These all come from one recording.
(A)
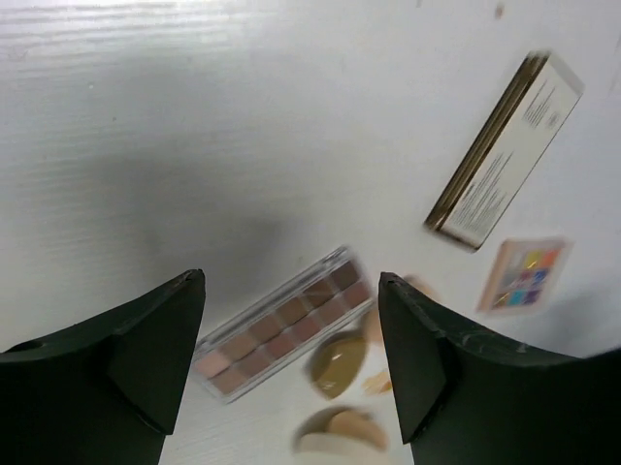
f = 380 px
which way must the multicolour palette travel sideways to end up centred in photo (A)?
left
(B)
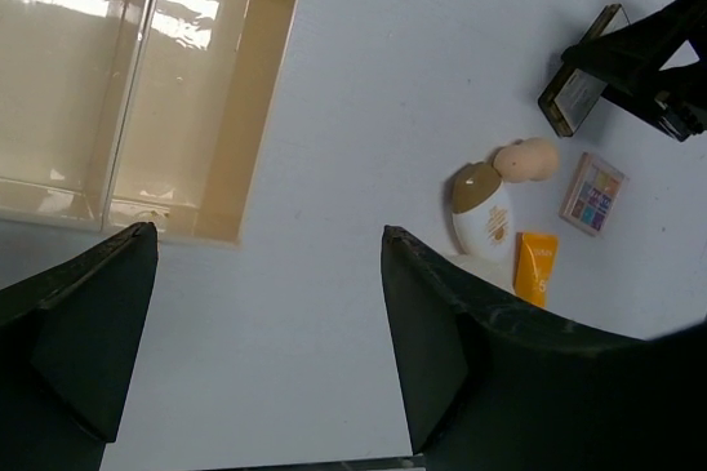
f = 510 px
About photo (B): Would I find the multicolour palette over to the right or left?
right
